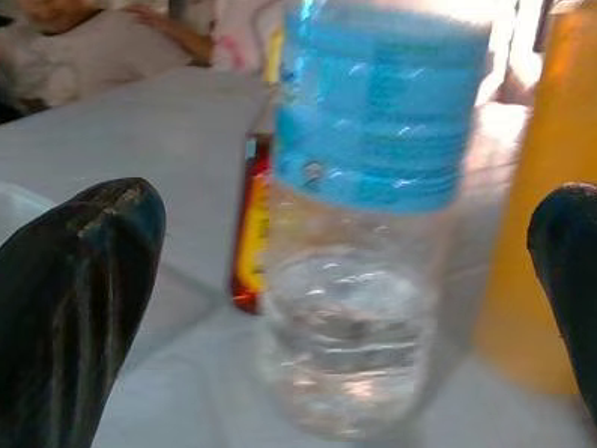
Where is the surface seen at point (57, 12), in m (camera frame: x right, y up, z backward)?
(-0.416, 0.365, -1.020)

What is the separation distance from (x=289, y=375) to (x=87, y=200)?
16.3cm

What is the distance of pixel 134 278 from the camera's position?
9.0 cm

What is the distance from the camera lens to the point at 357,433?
9.18 inches

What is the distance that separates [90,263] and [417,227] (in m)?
0.136

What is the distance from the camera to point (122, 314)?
8.6 cm

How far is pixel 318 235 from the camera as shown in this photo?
20.0 cm

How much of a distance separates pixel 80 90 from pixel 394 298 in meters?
0.941

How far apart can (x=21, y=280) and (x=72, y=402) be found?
1.5 cm

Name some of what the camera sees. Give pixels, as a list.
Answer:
- water bottle [360, 161]

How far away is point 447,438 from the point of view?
0.234 m

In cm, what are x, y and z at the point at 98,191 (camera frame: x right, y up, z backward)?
(-2.9, 0.5, -8.9)

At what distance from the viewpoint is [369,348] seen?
22.0cm

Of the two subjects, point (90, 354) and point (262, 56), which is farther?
point (262, 56)

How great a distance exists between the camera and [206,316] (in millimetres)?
289

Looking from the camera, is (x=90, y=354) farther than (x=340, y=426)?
No

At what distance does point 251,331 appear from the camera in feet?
0.928

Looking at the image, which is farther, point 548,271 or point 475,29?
point 475,29
